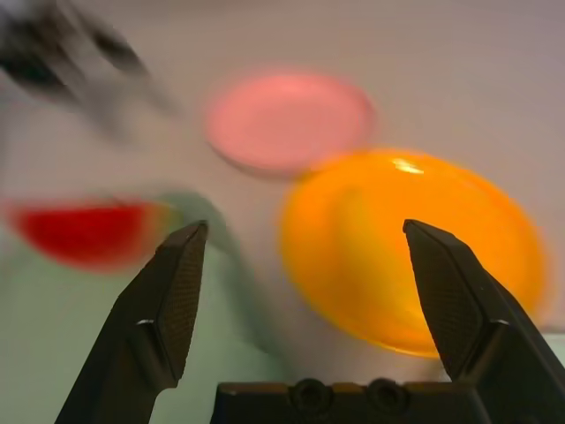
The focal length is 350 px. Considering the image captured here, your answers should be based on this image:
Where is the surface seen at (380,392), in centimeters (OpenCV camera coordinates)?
(1.9, 3.4, 6.5)

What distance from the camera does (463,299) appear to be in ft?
0.284

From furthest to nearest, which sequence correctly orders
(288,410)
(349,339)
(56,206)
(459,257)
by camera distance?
(56,206) → (349,339) → (459,257) → (288,410)

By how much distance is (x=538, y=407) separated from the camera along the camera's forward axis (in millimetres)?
67

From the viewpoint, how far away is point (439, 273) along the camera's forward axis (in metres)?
0.101

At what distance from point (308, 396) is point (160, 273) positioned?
0.050 metres

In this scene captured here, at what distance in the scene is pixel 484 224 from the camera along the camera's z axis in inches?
11.01

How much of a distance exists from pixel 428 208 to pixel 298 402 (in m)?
0.267

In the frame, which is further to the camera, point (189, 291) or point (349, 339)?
point (349, 339)

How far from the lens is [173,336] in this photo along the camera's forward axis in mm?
88

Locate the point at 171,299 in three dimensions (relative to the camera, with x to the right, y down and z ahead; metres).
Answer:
(-0.027, 0.023, 0.089)

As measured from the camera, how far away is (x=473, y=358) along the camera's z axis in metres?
0.082

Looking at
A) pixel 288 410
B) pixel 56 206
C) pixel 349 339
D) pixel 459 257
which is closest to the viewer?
pixel 288 410

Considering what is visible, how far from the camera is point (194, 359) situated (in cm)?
22.1

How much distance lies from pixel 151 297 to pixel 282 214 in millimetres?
215

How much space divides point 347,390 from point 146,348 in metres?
0.046

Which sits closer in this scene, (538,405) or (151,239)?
(538,405)

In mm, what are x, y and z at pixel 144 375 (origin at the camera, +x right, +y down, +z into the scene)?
(-31, 39, 81)

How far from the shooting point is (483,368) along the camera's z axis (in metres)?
0.080

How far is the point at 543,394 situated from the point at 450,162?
0.979 feet

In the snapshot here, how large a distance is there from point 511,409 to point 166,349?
0.077 meters

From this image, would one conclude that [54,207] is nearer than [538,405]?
No

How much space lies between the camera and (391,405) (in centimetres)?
6.3
